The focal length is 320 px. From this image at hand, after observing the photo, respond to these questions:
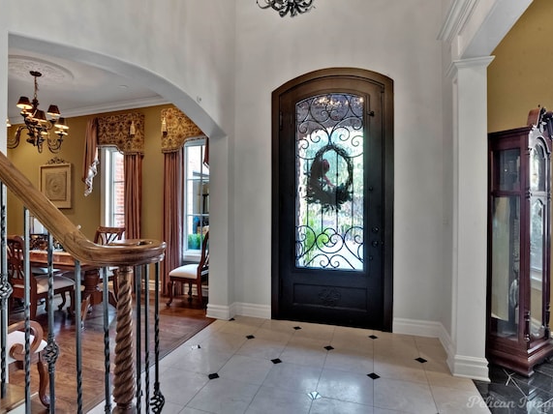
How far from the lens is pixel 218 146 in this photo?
3940 millimetres

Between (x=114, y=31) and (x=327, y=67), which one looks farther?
(x=327, y=67)

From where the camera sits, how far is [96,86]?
4561mm

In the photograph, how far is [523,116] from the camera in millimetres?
3288

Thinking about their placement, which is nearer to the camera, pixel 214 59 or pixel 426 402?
pixel 426 402

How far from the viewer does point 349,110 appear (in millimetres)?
3756

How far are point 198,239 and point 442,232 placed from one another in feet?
11.6

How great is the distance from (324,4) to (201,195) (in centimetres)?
316

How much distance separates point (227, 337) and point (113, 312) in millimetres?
1900

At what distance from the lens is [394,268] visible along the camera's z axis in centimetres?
362

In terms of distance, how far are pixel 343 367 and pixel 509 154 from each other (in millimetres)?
2363

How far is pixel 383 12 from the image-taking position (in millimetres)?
3677

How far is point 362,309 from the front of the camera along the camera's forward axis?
3.73 m

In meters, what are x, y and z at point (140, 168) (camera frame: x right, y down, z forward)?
(-2.27, -0.64, 5.27)

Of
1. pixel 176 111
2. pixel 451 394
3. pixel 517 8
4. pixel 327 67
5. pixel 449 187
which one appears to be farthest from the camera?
pixel 176 111

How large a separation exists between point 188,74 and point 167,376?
109 inches

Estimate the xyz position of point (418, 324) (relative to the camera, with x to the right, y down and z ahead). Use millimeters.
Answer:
(1547, 1283, 3551)

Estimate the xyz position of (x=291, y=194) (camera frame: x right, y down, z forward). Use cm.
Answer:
(17, -15, 393)

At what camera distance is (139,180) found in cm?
525

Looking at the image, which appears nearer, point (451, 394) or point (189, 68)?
point (451, 394)

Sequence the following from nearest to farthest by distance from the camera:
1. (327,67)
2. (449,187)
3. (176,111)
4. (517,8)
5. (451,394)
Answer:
1. (517,8)
2. (451,394)
3. (449,187)
4. (327,67)
5. (176,111)

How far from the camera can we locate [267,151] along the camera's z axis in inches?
157

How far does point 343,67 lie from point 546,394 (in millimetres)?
3516
